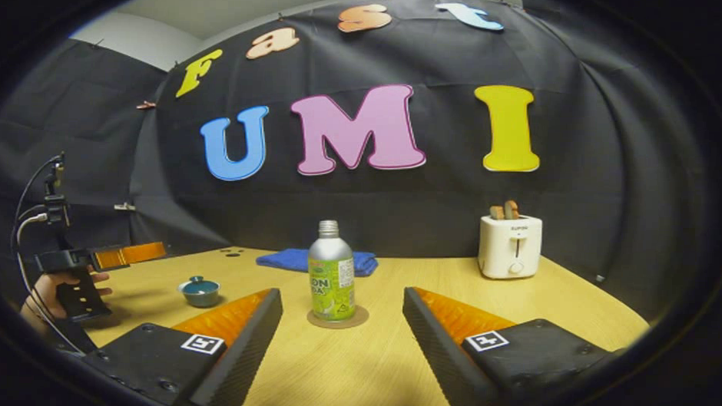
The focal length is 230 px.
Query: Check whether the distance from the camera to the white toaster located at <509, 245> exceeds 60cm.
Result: No
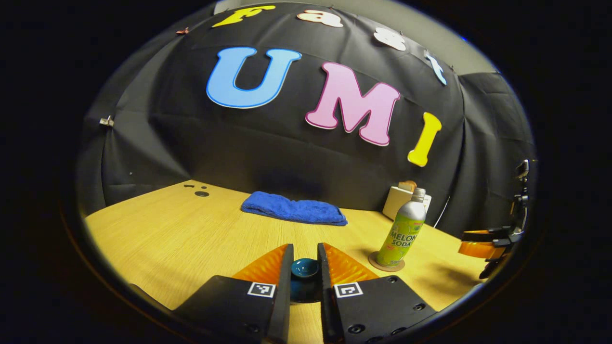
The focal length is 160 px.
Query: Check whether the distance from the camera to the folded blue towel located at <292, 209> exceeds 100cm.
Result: No
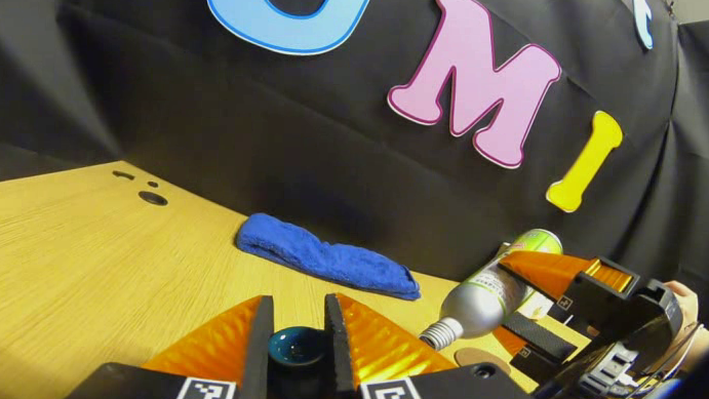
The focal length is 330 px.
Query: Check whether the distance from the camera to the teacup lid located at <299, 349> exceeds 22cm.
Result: No
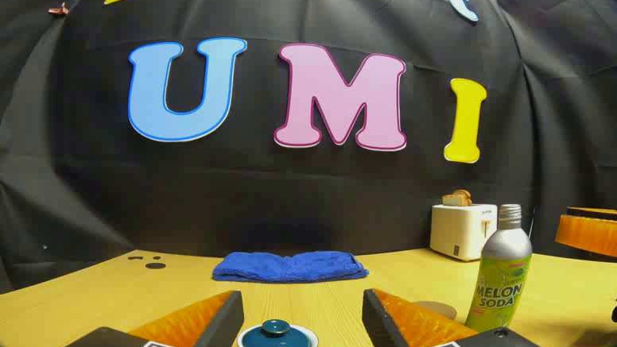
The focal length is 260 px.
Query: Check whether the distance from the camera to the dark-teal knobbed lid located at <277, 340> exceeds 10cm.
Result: Yes
